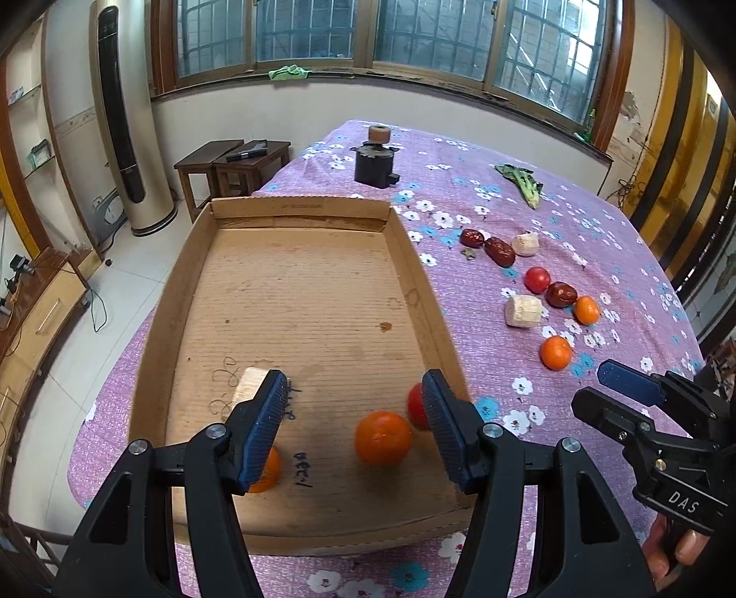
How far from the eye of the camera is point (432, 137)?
629 millimetres

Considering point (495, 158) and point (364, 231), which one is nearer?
point (364, 231)

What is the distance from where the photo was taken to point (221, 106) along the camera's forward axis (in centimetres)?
120.6

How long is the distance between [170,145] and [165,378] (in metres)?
2.007

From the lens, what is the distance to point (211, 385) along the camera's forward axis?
0.176 meters

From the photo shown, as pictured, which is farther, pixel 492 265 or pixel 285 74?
pixel 285 74

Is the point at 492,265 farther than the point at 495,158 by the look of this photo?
No

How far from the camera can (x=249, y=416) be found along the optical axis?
3.30 inches

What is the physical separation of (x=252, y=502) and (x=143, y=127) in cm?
190.6

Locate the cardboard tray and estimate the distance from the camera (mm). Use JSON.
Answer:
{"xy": [295, 207], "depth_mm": 289}

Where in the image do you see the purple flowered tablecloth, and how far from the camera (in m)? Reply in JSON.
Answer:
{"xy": [506, 184], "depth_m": 0.489}

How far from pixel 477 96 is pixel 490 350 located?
1.313 m

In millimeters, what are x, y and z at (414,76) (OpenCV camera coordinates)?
(296, -1107, 1043)

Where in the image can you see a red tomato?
(416, 407)

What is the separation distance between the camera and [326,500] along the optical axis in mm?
140

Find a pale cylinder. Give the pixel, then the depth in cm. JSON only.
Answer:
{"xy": [523, 312], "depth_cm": 22.6}

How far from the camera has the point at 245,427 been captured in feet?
0.256

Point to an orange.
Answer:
(268, 472)

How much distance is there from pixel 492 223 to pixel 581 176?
1.339 metres

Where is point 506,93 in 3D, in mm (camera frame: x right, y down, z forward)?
(752, -1032, 970)

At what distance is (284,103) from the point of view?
117.5cm

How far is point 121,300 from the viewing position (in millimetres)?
1140
